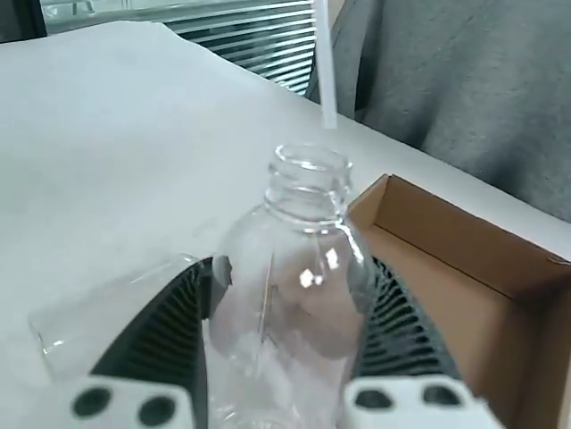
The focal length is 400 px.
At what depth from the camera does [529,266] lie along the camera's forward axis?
28.6cm

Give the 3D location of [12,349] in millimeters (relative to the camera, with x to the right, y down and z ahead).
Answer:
(-163, 78, 234)

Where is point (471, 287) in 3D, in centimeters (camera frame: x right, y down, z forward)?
(14.0, 5.7, 31.7)

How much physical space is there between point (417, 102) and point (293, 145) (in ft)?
0.48

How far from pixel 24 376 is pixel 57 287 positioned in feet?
0.21

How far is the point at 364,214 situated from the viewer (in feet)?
1.07

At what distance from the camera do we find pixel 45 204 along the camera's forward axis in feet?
1.08

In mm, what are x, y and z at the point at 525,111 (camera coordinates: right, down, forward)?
(212, -95, 369)

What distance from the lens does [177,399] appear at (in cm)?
7.3

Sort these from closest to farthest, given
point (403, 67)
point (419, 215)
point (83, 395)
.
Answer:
point (83, 395) < point (419, 215) < point (403, 67)

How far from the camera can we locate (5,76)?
0.49 metres

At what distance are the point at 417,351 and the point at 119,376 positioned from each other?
0.06m

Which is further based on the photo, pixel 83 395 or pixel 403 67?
pixel 403 67

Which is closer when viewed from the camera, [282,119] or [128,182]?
[128,182]

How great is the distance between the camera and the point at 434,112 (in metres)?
0.43

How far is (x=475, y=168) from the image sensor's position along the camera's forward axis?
0.42 metres

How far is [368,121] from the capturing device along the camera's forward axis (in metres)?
0.52

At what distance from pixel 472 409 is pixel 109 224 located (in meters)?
0.31

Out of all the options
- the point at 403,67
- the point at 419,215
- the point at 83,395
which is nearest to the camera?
the point at 83,395

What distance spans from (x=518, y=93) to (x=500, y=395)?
261 millimetres

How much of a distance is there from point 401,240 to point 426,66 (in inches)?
7.84

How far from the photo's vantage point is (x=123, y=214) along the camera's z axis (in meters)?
0.33

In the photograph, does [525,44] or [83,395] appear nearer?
[83,395]
